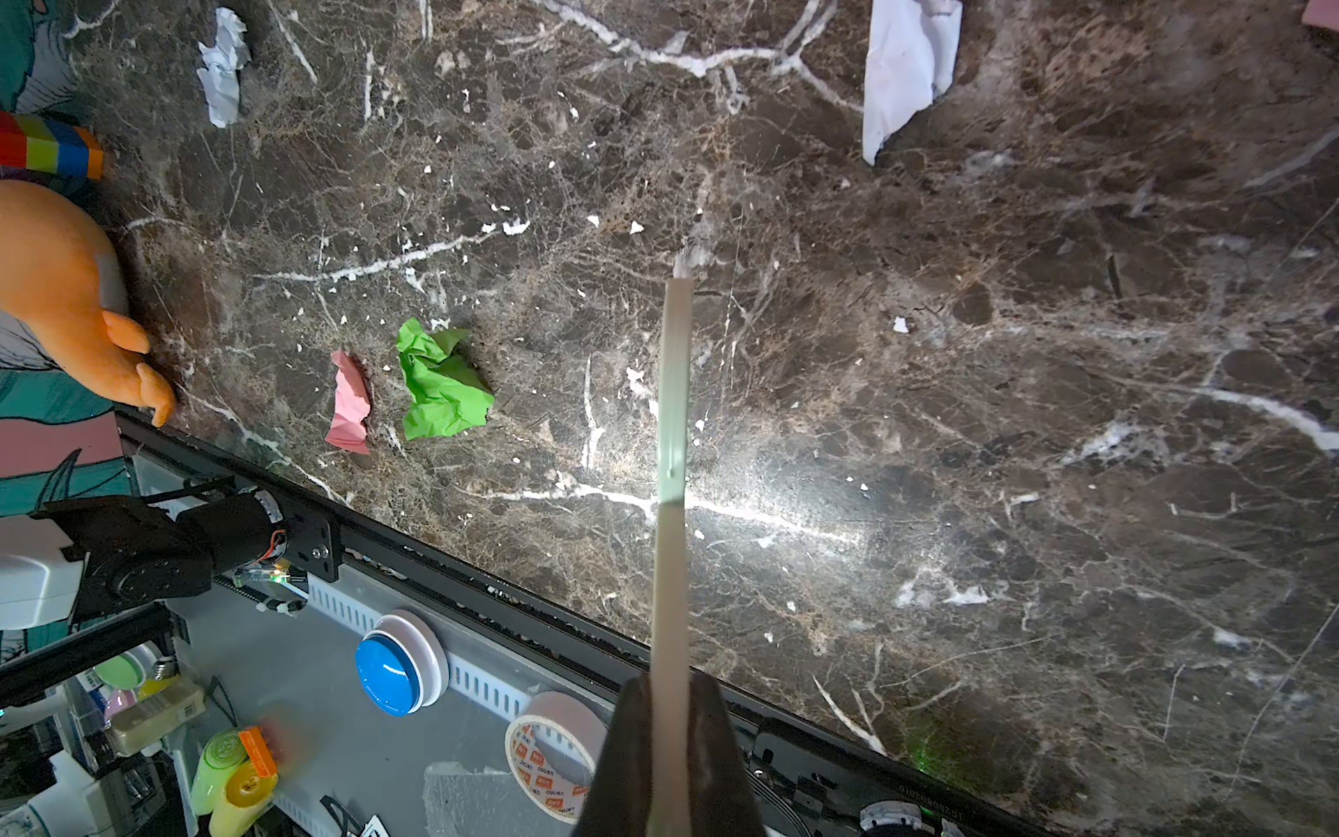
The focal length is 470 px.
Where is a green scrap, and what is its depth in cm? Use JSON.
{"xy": [453, 399], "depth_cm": 33.4}
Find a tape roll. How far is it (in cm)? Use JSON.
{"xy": [555, 725], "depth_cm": 34.5}
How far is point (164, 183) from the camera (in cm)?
44.0
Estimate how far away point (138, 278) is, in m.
0.496
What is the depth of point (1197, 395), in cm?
19.0
